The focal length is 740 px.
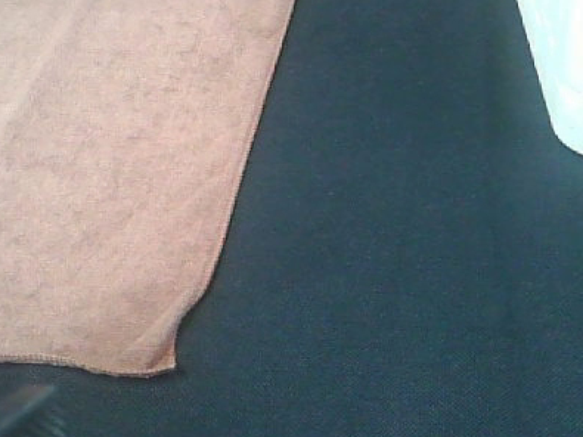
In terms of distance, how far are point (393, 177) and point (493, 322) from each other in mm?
122

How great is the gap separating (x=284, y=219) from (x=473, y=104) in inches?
6.32

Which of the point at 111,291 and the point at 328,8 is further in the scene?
the point at 328,8

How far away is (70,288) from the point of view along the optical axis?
1.441 ft

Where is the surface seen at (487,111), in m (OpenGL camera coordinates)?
(0.135, 0.073, -0.501)

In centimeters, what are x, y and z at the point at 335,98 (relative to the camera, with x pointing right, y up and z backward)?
(3.2, 8.5, -52.7)

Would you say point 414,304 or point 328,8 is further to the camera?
point 328,8

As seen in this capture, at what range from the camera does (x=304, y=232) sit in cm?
45.0

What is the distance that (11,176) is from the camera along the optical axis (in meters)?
0.504

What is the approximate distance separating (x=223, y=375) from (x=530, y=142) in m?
0.250

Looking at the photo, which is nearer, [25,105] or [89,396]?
[89,396]

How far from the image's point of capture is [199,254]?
44.7cm

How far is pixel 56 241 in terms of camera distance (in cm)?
46.5

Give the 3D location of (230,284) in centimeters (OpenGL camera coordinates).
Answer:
(-3.5, -3.8, -43.2)

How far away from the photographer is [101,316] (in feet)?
1.392

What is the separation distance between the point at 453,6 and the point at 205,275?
30.5 centimetres

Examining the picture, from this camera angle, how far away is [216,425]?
0.375m

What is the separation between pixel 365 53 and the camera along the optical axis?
21.84 inches

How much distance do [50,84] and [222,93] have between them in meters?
0.128

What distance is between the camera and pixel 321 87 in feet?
1.755

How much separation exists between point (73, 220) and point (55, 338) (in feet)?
0.282
